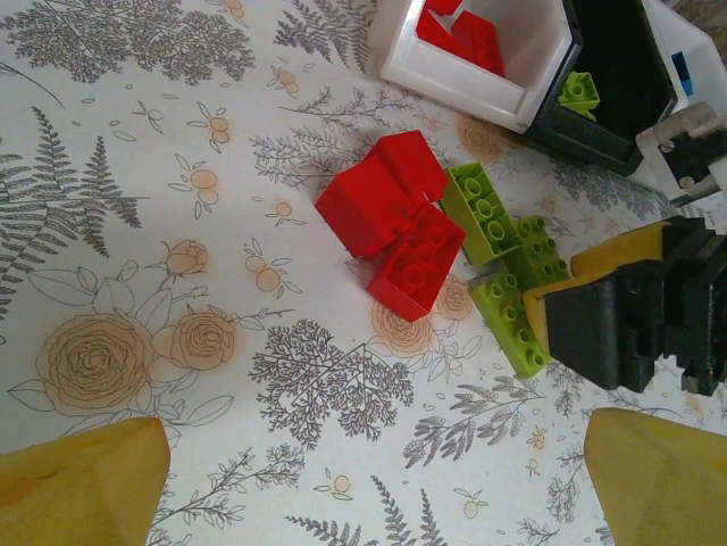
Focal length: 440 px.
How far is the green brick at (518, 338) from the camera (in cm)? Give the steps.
True size ≈ 6.3 cm
Opposite edges: (489, 279), (536, 373)
Size in pixels = √((536 - 489)² + (373 - 279)²) = 105 px
Distance = focal length × true size / size in pixels = 440 × 6.3 / 105 = 26.4 cm
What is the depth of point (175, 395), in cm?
18.4
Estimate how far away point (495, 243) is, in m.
0.287
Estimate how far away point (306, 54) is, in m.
0.291
